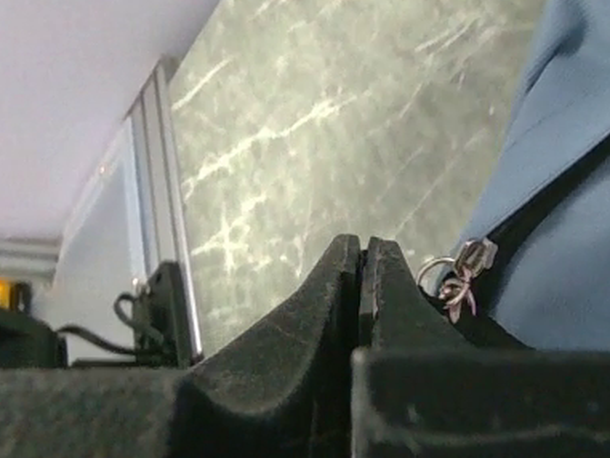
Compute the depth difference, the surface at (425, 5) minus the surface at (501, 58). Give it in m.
0.049 m
